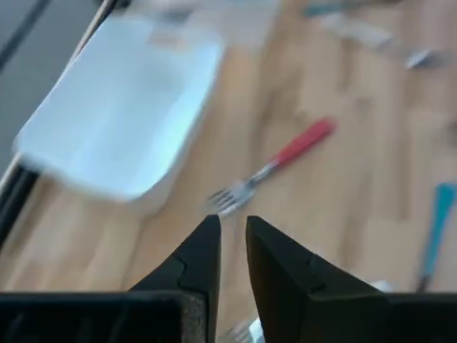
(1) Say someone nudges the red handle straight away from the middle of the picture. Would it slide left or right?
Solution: right
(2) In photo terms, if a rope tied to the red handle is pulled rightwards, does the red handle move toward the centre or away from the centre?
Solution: away from the centre
